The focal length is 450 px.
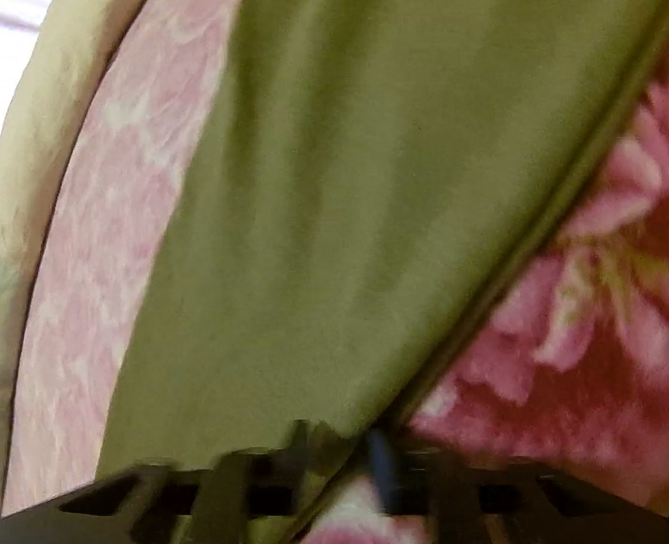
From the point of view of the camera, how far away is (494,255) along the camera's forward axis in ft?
0.483

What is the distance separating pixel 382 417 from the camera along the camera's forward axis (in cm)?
14.9

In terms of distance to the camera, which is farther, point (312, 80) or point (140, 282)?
point (140, 282)

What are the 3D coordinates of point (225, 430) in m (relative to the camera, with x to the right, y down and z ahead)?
(-0.051, 0.072, 0.195)

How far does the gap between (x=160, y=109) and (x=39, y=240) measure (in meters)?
0.423

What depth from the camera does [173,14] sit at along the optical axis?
43.9cm

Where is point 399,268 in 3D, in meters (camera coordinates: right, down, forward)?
(0.024, -0.001, 0.164)

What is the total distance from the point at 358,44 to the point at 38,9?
1.658 m

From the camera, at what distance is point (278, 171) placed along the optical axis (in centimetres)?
21.8

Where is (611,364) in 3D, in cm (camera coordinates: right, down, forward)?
(8.8, 2.7, 12.0)

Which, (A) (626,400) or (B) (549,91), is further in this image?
(B) (549,91)

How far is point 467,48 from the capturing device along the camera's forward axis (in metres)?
0.147

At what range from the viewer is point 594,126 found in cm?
13.3

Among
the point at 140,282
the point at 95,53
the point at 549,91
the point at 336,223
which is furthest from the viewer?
the point at 95,53

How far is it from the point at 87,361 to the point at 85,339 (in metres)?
0.027

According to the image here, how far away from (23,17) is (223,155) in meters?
1.607

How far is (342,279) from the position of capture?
166 millimetres

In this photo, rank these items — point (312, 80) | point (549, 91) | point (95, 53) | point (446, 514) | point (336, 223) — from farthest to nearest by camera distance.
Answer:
point (95, 53), point (312, 80), point (336, 223), point (549, 91), point (446, 514)

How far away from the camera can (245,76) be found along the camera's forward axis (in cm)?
25.6

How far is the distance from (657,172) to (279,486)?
0.147 metres

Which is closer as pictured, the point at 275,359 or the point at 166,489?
the point at 166,489

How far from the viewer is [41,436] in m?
0.566

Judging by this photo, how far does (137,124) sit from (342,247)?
0.363 metres
